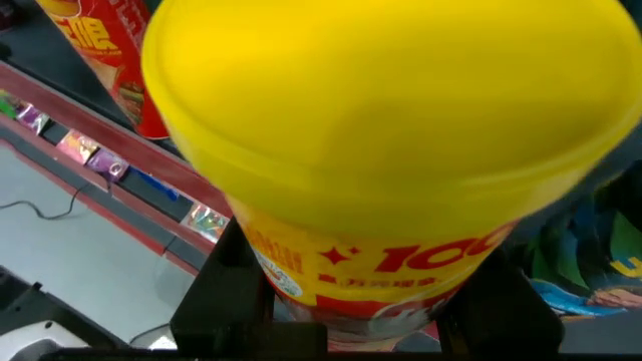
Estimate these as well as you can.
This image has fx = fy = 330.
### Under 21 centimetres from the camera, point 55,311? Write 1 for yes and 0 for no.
0

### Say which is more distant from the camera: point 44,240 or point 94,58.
Point 44,240

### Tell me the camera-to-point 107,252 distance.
121.4 centimetres

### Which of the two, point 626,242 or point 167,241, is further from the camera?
Point 167,241

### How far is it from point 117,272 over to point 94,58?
116.2 centimetres

